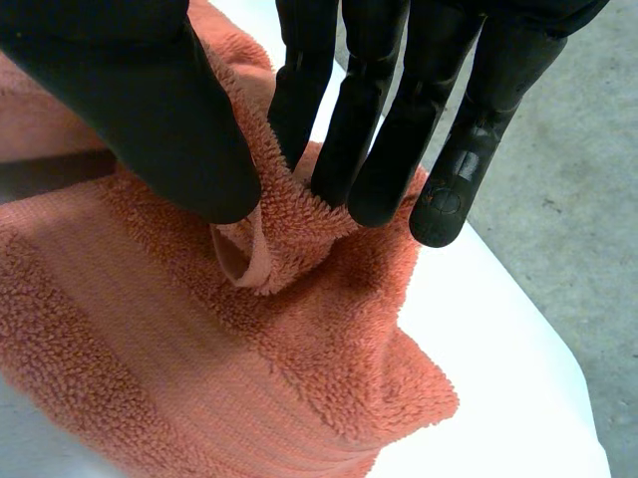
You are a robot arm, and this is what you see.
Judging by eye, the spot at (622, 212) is 0.52 metres from the camera.
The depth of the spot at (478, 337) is 0.39 metres.
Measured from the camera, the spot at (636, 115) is 0.49 metres away.
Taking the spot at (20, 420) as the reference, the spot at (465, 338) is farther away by 0.25 metres.
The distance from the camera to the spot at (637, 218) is 0.52 metres.
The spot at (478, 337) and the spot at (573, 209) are 0.29 metres apart.
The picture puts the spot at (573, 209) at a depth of 0.55 metres.
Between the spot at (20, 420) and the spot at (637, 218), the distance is 0.66 metres.
